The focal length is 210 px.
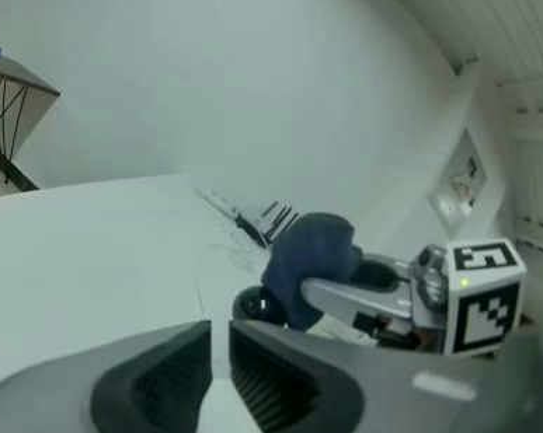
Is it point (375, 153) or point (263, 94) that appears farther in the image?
point (375, 153)

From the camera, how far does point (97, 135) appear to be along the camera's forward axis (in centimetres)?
85.7

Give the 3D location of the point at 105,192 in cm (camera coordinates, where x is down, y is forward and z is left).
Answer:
(-5.1, 33.7, 32.9)

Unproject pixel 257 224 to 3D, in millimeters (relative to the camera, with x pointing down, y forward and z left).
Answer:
(38, 958, 61)

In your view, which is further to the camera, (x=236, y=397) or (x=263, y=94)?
(x=263, y=94)

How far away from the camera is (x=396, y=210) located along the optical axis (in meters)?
1.22

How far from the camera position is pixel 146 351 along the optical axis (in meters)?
0.06

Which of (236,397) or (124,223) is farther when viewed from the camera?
(124,223)

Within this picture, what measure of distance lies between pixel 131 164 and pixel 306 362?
121.5 centimetres

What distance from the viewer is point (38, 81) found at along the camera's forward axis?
1.906 feet

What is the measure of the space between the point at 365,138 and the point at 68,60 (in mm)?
1807

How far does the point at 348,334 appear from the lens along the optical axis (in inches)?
49.47

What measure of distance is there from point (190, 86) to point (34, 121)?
1010 millimetres

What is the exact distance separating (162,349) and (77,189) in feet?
1.22

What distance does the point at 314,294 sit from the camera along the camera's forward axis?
19.4 cm

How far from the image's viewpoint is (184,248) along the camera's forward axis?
16.16 inches

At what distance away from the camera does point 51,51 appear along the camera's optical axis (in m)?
0.61

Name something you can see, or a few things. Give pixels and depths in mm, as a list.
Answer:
- cloth [307,252]: 209 mm
